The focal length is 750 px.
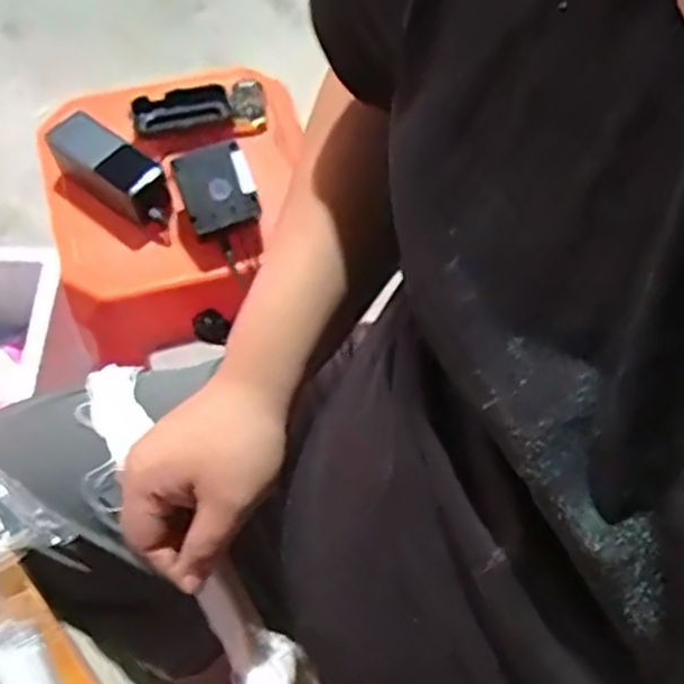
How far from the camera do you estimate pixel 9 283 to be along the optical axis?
1.171m

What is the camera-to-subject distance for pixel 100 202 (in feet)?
2.646

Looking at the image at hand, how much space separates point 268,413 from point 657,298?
0.881 ft

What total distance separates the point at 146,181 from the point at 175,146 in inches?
3.20

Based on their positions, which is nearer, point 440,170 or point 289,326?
point 440,170

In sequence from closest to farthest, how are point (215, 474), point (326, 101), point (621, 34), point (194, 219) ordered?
1. point (621, 34)
2. point (215, 474)
3. point (326, 101)
4. point (194, 219)

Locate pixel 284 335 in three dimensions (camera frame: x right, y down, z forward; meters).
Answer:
(-0.034, -0.002, 0.460)

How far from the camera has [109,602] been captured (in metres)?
0.631

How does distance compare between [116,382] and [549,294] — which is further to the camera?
[116,382]

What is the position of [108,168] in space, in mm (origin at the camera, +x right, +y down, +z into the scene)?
(-235, -169, 812)

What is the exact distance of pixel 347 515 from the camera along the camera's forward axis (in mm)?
379

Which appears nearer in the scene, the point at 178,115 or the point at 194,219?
the point at 194,219

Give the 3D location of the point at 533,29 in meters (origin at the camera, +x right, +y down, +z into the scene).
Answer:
(0.062, -0.098, 0.260)

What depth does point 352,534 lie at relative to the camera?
378 millimetres

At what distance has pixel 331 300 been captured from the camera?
1.556 ft

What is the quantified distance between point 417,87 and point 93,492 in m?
0.367

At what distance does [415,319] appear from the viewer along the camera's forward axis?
309mm

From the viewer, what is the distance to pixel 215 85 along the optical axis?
0.910 metres

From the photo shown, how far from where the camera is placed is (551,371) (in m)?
0.261

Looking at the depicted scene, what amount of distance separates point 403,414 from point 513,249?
9.1 cm

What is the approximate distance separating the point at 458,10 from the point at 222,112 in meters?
0.649

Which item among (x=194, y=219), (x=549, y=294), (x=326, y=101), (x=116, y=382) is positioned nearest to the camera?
(x=549, y=294)

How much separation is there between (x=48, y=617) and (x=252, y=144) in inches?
24.55
